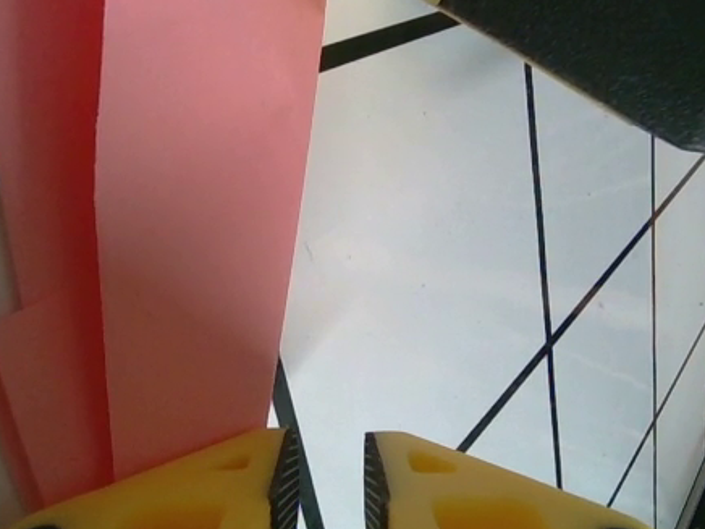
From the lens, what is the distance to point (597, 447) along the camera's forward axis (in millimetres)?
244

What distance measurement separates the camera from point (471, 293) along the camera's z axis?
0.155 meters

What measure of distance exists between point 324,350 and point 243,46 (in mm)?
55

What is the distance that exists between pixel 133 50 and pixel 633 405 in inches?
10.06

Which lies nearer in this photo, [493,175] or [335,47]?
[335,47]

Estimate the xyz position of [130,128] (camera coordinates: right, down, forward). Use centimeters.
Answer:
(-2.8, -1.7, 8.0)

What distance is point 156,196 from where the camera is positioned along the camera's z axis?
8.4 cm

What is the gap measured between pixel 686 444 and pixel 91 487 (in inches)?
14.28

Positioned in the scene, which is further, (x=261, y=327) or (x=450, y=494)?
(x=261, y=327)

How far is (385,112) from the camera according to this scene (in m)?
0.120

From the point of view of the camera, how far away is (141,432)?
0.088 metres

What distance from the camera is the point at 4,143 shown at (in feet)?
0.225

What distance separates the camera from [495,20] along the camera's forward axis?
0.226 ft

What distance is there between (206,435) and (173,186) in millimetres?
38

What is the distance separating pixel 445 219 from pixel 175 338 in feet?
0.235

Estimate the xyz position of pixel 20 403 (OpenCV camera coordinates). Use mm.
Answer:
(-39, 16, 75)

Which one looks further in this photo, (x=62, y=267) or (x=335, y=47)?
(x=335, y=47)

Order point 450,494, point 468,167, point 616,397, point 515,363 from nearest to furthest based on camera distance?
1. point 450,494
2. point 468,167
3. point 515,363
4. point 616,397

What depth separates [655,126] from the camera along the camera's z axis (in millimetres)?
71

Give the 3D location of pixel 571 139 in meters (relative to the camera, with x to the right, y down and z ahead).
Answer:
(0.064, -0.037, 0.189)

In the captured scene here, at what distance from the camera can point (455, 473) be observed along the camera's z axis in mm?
78

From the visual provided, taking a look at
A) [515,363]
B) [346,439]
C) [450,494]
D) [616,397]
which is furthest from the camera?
[616,397]
